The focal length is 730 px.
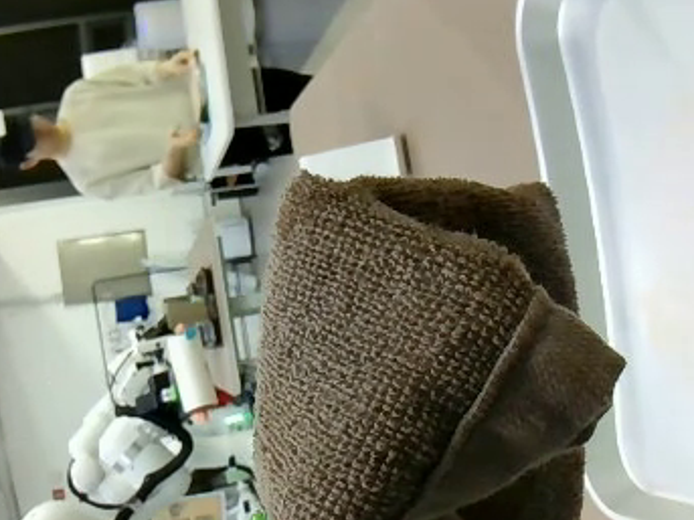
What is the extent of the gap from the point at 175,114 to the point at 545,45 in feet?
6.73

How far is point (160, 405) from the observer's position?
1.17 m

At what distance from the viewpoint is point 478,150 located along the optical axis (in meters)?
0.62

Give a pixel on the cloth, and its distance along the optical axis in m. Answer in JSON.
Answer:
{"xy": [409, 361], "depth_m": 0.106}

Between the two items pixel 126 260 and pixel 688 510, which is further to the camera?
pixel 126 260

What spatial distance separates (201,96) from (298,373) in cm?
221.2

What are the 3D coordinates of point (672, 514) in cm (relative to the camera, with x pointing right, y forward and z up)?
(19.7, 39.2, -14.5)

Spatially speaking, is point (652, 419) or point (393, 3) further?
point (393, 3)

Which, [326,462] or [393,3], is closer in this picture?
[326,462]

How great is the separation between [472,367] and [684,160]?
33.3 centimetres

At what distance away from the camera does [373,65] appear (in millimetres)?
825

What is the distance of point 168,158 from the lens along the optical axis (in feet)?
7.81

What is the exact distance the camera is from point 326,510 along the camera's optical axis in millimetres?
106

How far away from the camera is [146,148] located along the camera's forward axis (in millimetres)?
2361

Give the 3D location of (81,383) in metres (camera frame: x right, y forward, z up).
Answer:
(-2.133, 5.642, -0.977)

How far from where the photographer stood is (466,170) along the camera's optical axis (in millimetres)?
646

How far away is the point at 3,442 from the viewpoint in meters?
5.38

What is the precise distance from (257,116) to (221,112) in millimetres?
101
